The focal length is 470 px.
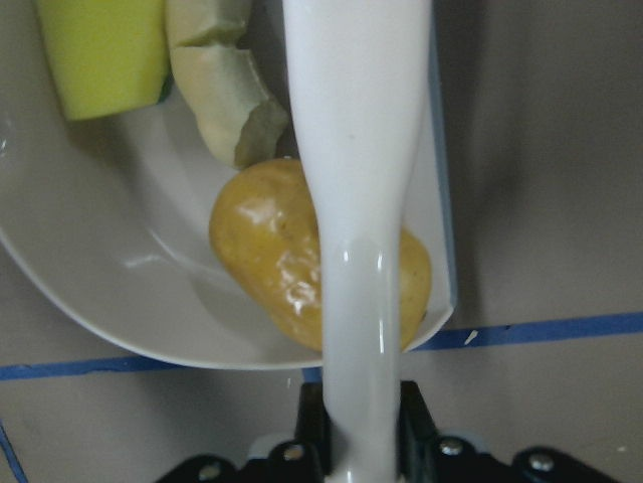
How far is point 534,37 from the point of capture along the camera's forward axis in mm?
176

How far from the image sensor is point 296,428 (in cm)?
12.9

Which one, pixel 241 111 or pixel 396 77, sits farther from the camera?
pixel 241 111

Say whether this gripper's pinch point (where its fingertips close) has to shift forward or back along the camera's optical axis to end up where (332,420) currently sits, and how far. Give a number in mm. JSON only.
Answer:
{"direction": "back", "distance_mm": 30}

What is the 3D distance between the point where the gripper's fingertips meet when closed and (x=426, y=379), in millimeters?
84

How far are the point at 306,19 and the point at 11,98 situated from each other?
137 millimetres

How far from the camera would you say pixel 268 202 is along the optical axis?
0.530 ft

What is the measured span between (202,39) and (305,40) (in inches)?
2.96

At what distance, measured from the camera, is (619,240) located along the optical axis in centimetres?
19.2

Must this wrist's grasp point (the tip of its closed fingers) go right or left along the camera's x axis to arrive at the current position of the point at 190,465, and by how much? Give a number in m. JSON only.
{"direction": "left", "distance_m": 0.042}

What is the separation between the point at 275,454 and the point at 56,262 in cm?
12.9

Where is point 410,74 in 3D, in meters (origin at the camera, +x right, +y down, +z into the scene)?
(0.022, -0.042, 0.118)

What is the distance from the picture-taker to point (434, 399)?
0.775 feet

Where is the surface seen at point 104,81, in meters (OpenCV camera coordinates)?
(-0.086, -0.064, 0.184)

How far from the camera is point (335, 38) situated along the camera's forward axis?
0.114 m

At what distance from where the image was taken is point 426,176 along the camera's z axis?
7.69 inches

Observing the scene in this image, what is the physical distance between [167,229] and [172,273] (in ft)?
0.071

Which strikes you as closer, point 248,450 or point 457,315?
point 457,315

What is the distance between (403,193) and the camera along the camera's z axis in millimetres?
126

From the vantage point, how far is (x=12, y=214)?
17.8 centimetres

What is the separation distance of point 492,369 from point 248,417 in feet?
0.452

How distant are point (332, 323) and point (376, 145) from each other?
1.92 inches

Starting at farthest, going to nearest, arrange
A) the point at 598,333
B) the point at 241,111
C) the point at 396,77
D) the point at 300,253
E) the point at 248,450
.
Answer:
the point at 248,450 > the point at 598,333 > the point at 241,111 > the point at 300,253 > the point at 396,77

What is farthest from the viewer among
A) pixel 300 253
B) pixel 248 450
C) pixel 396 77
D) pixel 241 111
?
pixel 248 450

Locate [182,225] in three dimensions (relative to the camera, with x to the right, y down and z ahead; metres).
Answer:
(-0.069, -0.008, 0.228)

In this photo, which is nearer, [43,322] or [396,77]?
[396,77]

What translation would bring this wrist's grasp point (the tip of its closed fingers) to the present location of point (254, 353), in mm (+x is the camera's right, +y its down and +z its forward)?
(-41, -12, 35)
